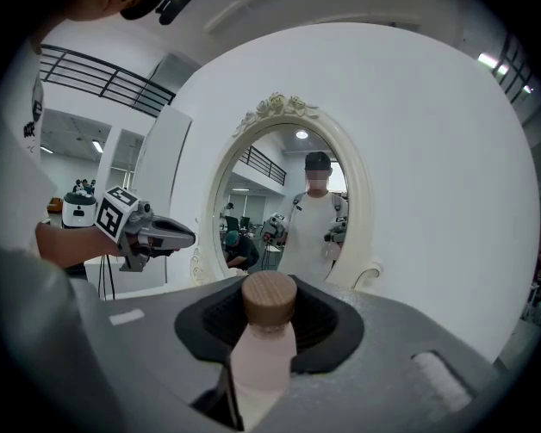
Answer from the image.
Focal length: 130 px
**From where the camera stands, is point 385,196 or point 302,125 closer?**
point 385,196

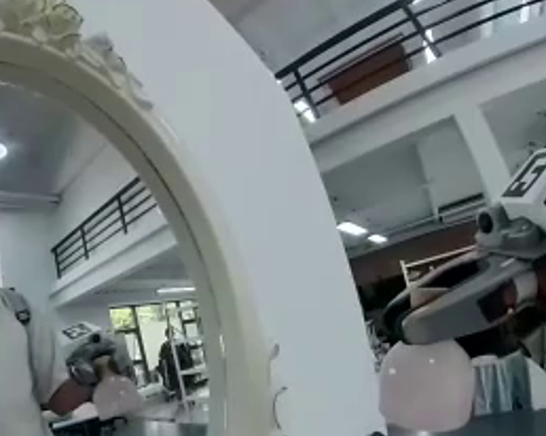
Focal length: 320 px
**From where the camera stands, is point 286,403 or point 434,398 closer?**
point 434,398

